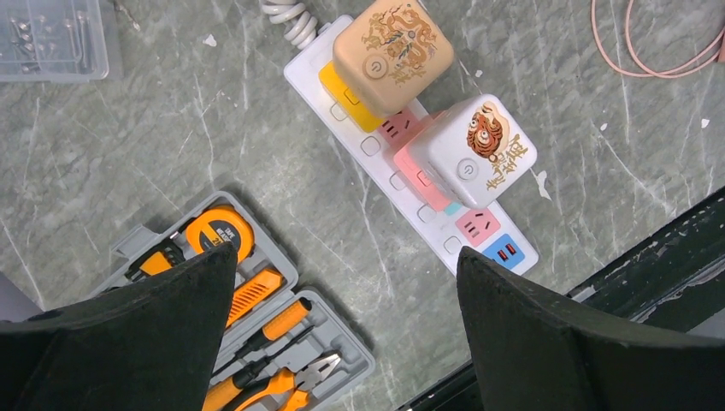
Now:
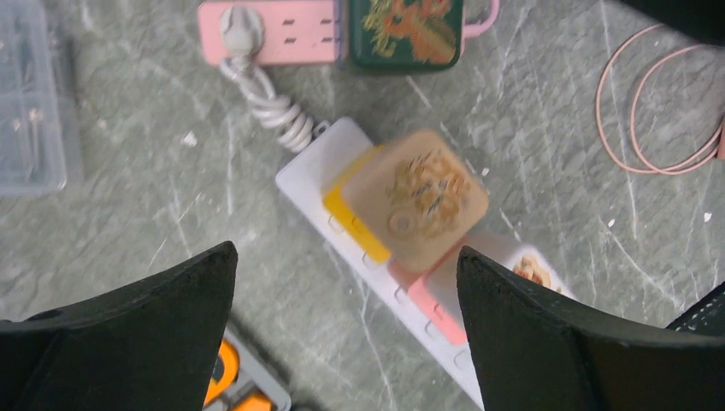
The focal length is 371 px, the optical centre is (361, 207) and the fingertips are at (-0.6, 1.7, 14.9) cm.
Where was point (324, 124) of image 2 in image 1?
[327, 25]
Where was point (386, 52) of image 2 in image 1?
out of view
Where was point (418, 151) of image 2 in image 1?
[390, 5]
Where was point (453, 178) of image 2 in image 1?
[421, 29]
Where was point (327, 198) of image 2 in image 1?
[323, 72]
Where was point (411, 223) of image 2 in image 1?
[383, 66]
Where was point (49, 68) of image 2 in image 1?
out of view
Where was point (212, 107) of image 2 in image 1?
[229, 11]
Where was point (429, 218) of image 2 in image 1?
[400, 63]
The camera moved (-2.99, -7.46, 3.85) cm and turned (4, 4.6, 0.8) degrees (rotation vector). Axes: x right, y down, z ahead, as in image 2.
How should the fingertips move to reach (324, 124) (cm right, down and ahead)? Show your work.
In image 1: (327, 25)
Lens distortion: small
With the camera's turn undone = (327, 25) rotated by (-4, -4.6, -0.8) degrees = (296, 55)
Shift in y = 55 − 124 = -69 px
Pixels from centre = 55 − 207 = -152 px
Depth = (focal length × move down − pixels from centre × move ahead) ÷ shift = (371 × (-7.46) − (-152) × 3.85) ÷ (-69) = (-2767.66 − (-585.2)) ÷ (-69) = -2182.46 ÷ (-69) = 31.6 cm
Right of the camera = (x − centre x) × depth ÷ focal length = (324 − 361) × 31.6 ÷ 371 = -3.2 cm
Down from the camera = (y − centre y) × depth ÷ focal length = (124 − 207) × 31.6 ÷ 371 = -7.1 cm
Offset = (right, down, depth) − fingertips = (-3.2, -7.1, 31.6) − (-0.6, 1.7, 14.9) = (-2.6, -8.8, 16.7) cm
Would closing now pinch that exact spot? no
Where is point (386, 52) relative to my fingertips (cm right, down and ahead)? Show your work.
In image 1: out of view, so can't triangulate
Estimated depth ≈ 17.8 cm
Right of the camera = (x − centre x) × depth ÷ focal length = (386 − 361) × 17.8 ÷ 371 = 1.2 cm
Down from the camera = (y − centre y) × depth ÷ focal length = (52 − 207) × 17.8 ÷ 371 = -7.4 cm
Offset = (right, down, depth) − fingertips = (1.2, -7.4, 17.8) − (-0.6, 1.7, 14.9) = (1.8, -9.1, 2.9) cm
Would closing now pinch that exact spot? no
